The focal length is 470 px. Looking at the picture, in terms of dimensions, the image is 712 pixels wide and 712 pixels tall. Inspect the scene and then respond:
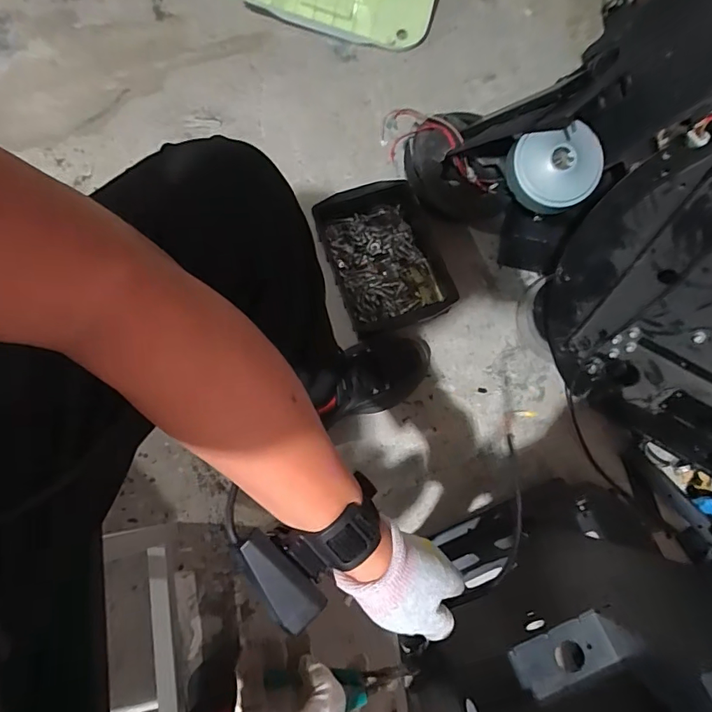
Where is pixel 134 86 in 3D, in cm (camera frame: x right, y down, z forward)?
(-44.2, -53.9, 93.1)

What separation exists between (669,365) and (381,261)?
0.445m

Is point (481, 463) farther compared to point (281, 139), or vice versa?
point (281, 139)

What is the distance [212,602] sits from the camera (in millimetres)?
679

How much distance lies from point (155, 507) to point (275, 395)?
0.560 meters

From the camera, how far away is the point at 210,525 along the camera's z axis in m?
0.701

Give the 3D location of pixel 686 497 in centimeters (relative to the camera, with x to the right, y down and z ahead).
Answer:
(51.2, 21.9, 72.3)

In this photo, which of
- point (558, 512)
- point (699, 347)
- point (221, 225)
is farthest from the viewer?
point (558, 512)

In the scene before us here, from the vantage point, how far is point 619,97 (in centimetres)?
68.2

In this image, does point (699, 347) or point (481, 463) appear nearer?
point (699, 347)

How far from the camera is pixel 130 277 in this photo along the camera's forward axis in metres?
0.202

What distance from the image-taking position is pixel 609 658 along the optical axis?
0.324 meters

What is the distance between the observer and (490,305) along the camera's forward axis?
0.809 meters

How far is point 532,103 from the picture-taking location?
682 millimetres

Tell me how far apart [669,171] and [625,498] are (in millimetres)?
481

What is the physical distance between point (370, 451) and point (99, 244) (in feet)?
1.946

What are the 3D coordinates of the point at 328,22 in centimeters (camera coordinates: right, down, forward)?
(-5.7, -70.1, 98.0)

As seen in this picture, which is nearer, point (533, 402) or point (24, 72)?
point (533, 402)

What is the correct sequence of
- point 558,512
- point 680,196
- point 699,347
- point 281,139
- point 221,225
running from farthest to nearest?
1. point 281,139
2. point 558,512
3. point 699,347
4. point 680,196
5. point 221,225

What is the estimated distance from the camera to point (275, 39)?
95.7 cm

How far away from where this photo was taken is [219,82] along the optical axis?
93.3 centimetres

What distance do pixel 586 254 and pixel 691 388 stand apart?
9.14 inches

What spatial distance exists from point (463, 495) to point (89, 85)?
105.9 cm
